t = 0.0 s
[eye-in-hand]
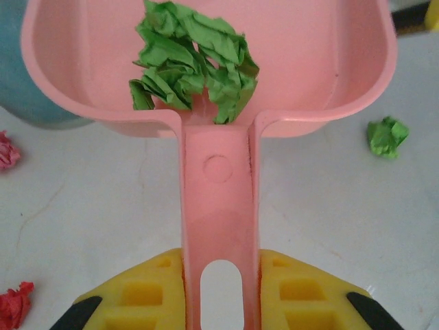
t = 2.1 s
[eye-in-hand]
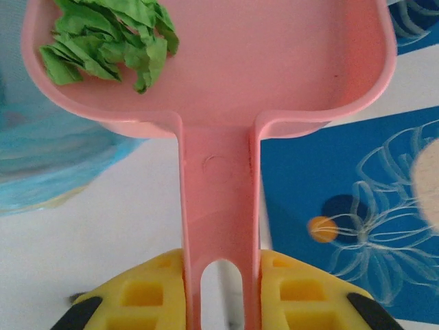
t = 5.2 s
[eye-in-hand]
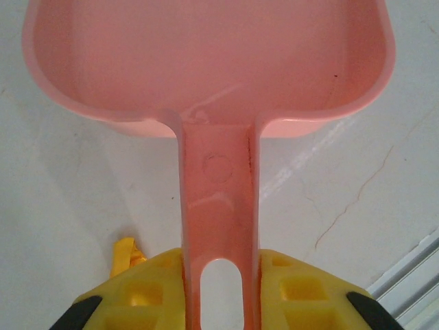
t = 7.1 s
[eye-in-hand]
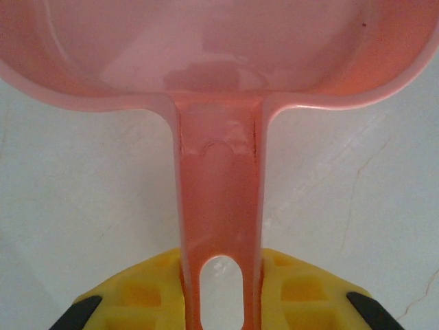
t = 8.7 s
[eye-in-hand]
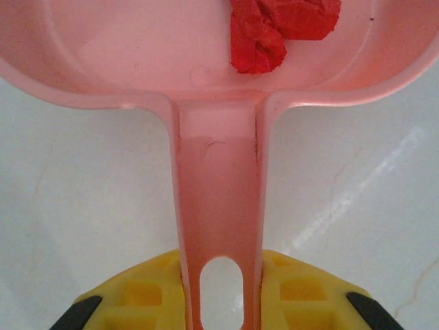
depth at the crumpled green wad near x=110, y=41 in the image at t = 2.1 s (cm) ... 10.7
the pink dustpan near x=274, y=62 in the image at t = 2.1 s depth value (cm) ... 12.6
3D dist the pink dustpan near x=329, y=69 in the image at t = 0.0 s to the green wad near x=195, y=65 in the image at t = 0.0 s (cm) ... 6.5
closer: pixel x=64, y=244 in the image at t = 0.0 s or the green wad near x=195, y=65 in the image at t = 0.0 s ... green wad near x=195, y=65 in the image at t = 0.0 s
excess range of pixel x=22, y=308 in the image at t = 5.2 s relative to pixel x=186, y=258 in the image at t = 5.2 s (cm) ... 10.6
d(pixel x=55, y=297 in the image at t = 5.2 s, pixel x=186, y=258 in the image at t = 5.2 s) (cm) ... 16.3
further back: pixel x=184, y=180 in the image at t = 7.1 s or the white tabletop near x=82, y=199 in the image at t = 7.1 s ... white tabletop near x=82, y=199 in the image at t = 7.1 s
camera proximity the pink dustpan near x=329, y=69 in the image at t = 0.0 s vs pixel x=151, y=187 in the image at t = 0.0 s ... pink dustpan near x=329, y=69 in the image at t = 0.0 s
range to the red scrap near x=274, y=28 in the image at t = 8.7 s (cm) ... 8.9
